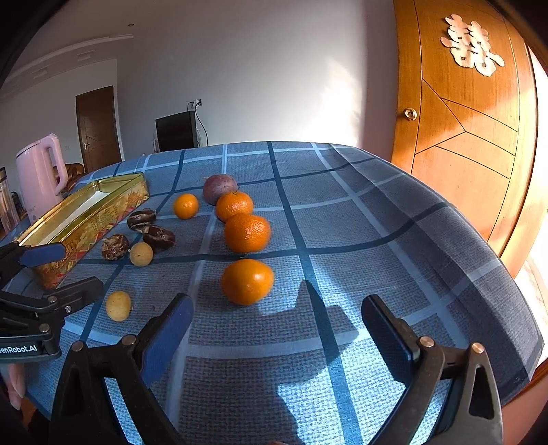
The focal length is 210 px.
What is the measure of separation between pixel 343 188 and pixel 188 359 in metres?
0.31

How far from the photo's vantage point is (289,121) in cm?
124.1

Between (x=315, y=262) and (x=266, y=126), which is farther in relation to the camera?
(x=266, y=126)

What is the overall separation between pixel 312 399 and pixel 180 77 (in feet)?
8.20

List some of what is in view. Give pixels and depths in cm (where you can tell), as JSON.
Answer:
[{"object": "wooden door", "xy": [462, 130]}, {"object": "dark monitor", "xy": [176, 132], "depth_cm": 171.3}, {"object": "pink kettle", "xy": [41, 175]}]

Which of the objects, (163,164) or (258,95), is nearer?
(163,164)

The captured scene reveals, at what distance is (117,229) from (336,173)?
0.39m

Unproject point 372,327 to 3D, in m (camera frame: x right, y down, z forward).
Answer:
(0.049, 0.047, 0.093)

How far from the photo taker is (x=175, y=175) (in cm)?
40.9

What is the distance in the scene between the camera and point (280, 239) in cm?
23.5

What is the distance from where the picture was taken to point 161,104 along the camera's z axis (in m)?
1.92

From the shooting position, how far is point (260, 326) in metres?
0.14

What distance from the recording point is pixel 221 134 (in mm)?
1621

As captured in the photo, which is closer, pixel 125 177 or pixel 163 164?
pixel 125 177

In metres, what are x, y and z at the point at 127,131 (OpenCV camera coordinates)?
(-2.772, -1.931, 2.810)

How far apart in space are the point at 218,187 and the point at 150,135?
118.46 inches

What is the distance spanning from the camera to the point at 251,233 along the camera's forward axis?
197 mm

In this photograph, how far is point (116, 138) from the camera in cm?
303.6
